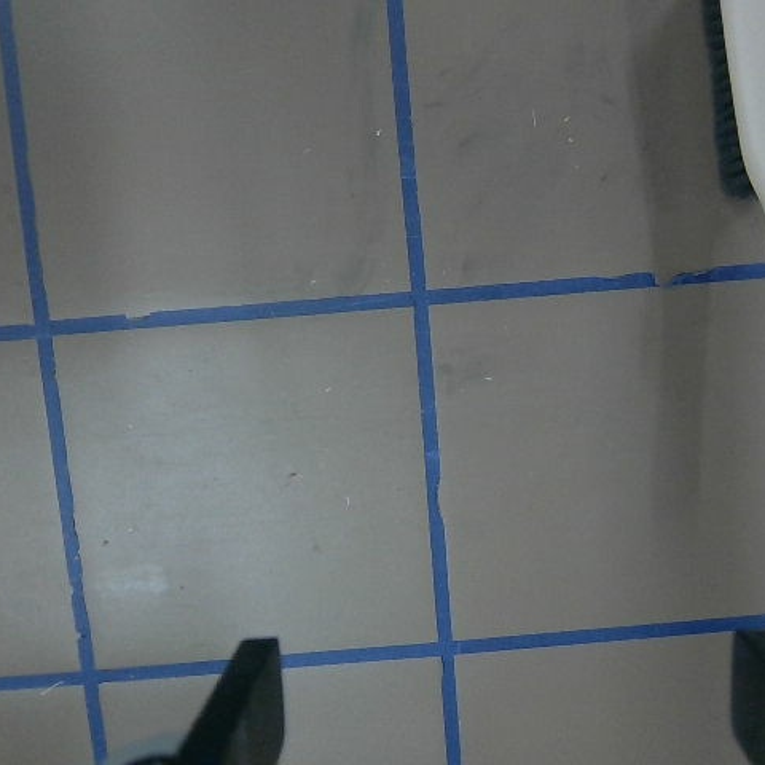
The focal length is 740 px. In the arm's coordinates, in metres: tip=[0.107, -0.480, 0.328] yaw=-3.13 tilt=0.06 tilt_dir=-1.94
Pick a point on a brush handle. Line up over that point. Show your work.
Brush handle: pixel (759, 32)
Going straight down, the gripper lands at: (457, 449)
Error right in the image ≈ 0.174 m
Error up in the image ≈ 0.240 m
Image right, in the arm's axes = (cos(yaw), sin(yaw)) = (cos(-3.13), sin(-3.13)) = (-1.000, -0.012)
Image up, in the arm's axes = (-sin(yaw), cos(yaw)) = (0.012, -1.000)
Move = error right × image right + error up × image up = 0.174 × (-1.000, -0.012) + 0.240 × (0.012, -1.000) = (-0.171, -0.242) m
Goal = tip + move = (0.107, -0.480) + (-0.171, -0.242) = (-0.064, -0.722) m
Length of the move = √((-0.171)² + (-0.242)²) = 0.296 m
Lined up before the move (within 0.02 m)? 0.296 ≥ 0.02, so no
